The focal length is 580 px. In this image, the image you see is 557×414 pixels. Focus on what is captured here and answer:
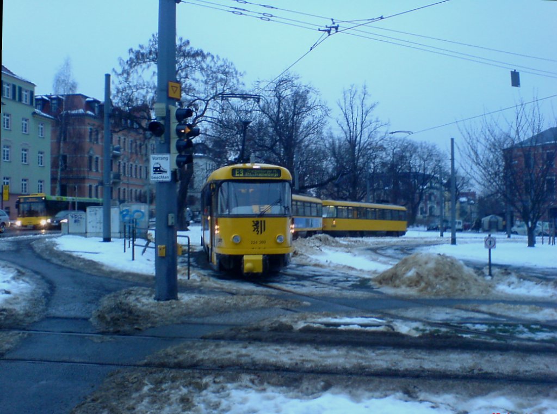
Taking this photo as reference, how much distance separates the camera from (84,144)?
220 ft

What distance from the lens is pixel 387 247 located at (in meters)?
37.4

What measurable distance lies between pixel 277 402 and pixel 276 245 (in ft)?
35.2

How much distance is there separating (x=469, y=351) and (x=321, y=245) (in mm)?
23877

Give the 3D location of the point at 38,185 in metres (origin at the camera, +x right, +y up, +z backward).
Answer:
(-25.11, 2.25, -60.38)

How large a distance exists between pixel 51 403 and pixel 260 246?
10567 millimetres

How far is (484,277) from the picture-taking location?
53.7ft

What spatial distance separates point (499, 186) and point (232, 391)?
28012mm

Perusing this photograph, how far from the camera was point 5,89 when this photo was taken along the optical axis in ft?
173

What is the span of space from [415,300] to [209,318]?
504 centimetres

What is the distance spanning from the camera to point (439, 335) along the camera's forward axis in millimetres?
8914

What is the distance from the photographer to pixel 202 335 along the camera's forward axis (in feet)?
29.3

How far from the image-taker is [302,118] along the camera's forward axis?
45344 mm

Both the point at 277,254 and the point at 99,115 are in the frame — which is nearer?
the point at 277,254

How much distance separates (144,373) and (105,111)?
1831 cm

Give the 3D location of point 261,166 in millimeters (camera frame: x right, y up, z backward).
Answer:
(-475, 1144, -16531)

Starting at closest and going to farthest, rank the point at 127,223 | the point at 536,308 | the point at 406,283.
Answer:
the point at 536,308 → the point at 406,283 → the point at 127,223

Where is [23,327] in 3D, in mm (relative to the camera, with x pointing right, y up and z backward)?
(-4187, -1975, -9469)

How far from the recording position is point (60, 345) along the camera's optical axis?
833 centimetres

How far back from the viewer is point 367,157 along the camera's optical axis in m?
57.0

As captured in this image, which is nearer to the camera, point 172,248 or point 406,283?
point 172,248

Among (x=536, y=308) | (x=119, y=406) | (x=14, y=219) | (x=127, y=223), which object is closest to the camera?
(x=119, y=406)

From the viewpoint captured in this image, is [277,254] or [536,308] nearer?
[536,308]
